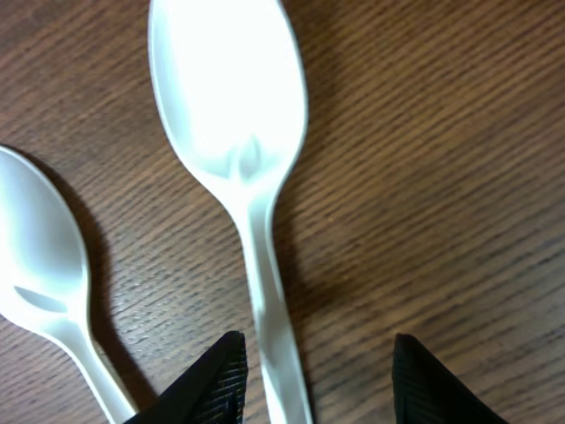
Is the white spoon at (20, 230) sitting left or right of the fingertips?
left
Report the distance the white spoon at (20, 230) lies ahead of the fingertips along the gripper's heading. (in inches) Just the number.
1.0
